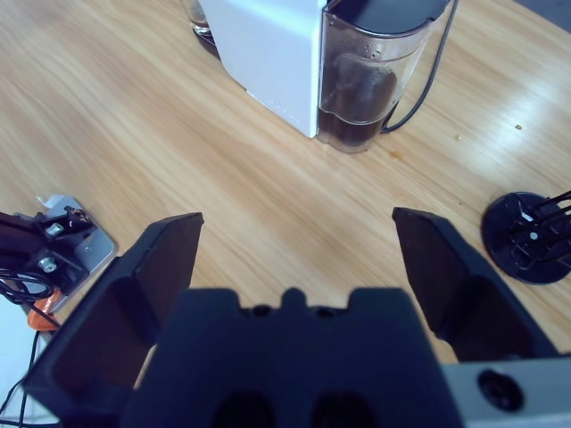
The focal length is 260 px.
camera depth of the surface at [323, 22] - 21.0 cm
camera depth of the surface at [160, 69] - 41.3 cm
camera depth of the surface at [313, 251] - 32.4 cm
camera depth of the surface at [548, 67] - 37.9 cm
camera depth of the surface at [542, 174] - 33.6 cm
